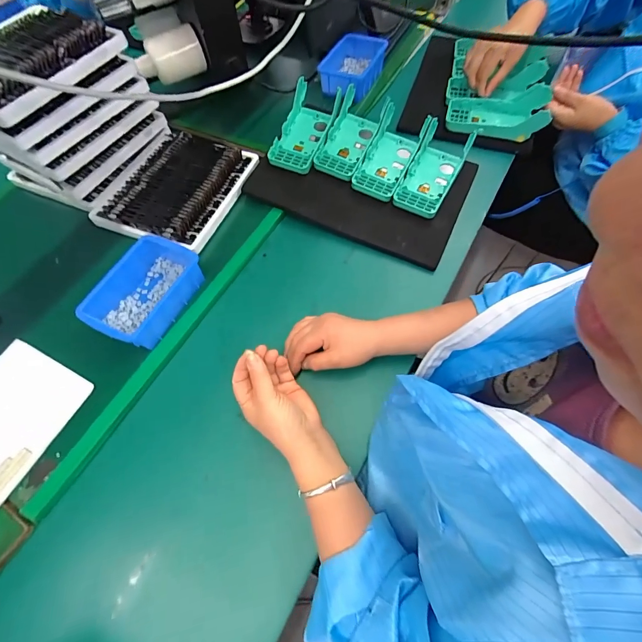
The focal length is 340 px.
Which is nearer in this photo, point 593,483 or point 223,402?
point 593,483

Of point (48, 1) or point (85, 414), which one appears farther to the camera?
point (48, 1)

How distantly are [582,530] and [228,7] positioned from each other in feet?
2.900

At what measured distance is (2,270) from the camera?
533 millimetres

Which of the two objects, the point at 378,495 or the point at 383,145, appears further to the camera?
the point at 383,145

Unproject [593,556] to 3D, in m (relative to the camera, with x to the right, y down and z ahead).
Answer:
(0.116, 0.100, 0.145)

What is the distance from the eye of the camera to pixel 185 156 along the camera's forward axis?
1.943 feet

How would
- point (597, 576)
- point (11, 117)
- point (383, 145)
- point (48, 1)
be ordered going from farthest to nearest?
point (48, 1) > point (383, 145) > point (11, 117) > point (597, 576)

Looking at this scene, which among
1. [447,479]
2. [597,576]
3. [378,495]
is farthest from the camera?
[378,495]

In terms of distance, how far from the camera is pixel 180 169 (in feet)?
1.892

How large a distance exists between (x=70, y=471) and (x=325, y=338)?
1.112ft

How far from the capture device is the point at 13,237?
56.2cm

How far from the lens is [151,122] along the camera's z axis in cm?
61.1

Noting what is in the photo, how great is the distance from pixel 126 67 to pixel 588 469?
0.744 m

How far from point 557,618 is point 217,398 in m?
0.448

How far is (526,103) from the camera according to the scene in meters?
0.641

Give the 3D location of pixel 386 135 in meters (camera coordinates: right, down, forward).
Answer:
(0.120, -0.337, 0.623)

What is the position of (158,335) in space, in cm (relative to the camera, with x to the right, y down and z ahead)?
(-21.8, 1.9, 45.8)

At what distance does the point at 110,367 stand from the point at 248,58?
2.272ft

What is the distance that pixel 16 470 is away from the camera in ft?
1.304

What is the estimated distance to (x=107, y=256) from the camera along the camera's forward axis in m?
0.540

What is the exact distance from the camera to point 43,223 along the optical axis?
585mm
